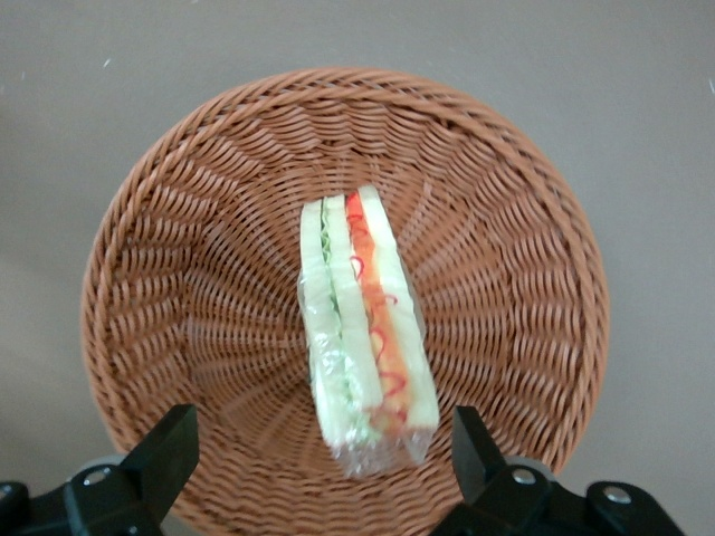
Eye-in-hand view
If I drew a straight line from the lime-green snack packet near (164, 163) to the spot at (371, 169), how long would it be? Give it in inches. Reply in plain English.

This photo doesn't show any lime-green snack packet.

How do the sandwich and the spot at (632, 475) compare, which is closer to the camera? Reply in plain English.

It looks like the sandwich is nearer.

